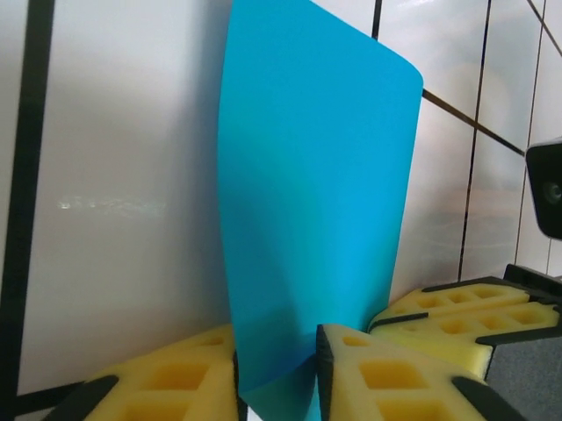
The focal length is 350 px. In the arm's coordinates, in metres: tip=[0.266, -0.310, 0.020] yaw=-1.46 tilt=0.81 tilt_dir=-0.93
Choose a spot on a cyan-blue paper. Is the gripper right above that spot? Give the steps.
Cyan-blue paper: pixel (320, 101)
Where the gripper would land: (284, 338)
Gap right in the picture ~ 0.016 m
Gap up in the picture ~ 0.067 m
Picture right, in the arm's axes = (cos(yaw), sin(yaw)) = (cos(-1.46), sin(-1.46)) = (0.111, -0.994)
Picture up, in the arm's axes = (-sin(yaw), cos(yaw)) = (0.994, 0.111)
Move = gap right * picture right + gap up * picture up = 0.016 * (0.111, -0.994) + 0.067 * (0.994, 0.111) = (0.068, -0.008) m
Goal = tip + move = (0.266, -0.310) + (0.068, -0.008) = (0.334, -0.318) m
Length of the move = sqrt(0.068**2 + (-0.008)**2) = 0.068 m
Lined up (within 0.02 m)? 0.068 >= 0.02, so no
